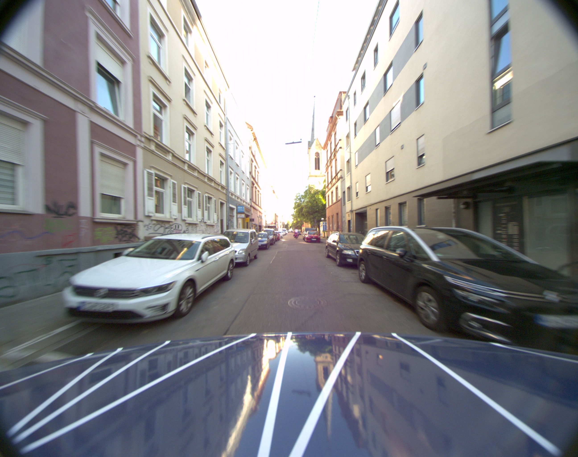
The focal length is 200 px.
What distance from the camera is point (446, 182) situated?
806 cm

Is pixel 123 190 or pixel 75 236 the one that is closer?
pixel 75 236

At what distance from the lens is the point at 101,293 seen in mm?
3117

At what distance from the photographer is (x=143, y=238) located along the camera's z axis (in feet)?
25.8

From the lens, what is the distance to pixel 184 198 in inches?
425

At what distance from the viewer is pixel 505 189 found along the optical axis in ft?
17.8

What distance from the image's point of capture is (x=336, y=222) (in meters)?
27.4

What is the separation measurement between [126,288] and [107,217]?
486 centimetres

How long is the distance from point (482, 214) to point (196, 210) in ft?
43.1

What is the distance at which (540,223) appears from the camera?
514 cm

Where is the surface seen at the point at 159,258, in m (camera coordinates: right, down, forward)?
(-3.33, 0.70, 5.19)

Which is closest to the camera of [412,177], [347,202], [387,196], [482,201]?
[482,201]

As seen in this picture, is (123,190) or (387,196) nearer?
(123,190)

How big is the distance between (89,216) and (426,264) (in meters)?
8.30

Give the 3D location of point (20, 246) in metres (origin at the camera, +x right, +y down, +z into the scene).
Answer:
(-5.63, 0.33, 4.24)

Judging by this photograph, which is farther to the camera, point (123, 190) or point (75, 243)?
point (123, 190)

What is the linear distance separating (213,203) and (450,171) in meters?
13.6

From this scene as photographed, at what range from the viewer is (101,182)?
249 inches

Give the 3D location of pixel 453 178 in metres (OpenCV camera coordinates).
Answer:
(6.18, -1.97, 7.70)

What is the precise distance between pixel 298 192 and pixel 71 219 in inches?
1753

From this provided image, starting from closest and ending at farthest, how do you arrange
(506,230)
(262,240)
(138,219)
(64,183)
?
1. (64,183)
2. (506,230)
3. (138,219)
4. (262,240)

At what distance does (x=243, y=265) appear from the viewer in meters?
8.96

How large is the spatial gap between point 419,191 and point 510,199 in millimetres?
4177
